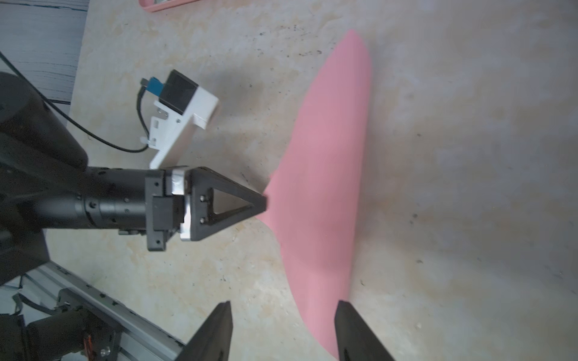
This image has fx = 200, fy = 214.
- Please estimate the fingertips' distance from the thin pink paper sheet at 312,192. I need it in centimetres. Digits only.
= 13.3
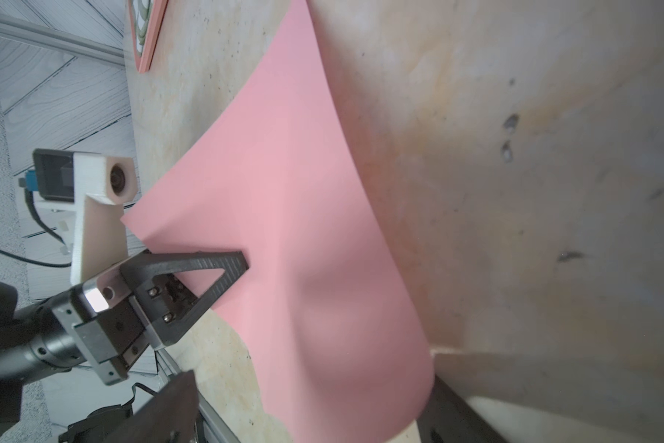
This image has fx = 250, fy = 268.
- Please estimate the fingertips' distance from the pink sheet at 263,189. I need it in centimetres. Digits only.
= 10.2
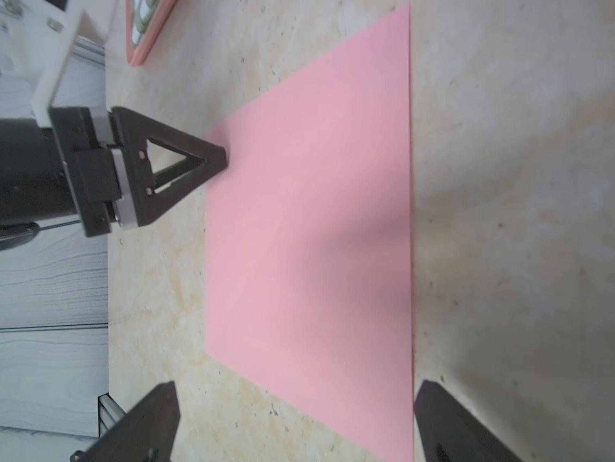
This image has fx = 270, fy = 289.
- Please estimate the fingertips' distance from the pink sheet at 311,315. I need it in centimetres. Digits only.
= 5.9
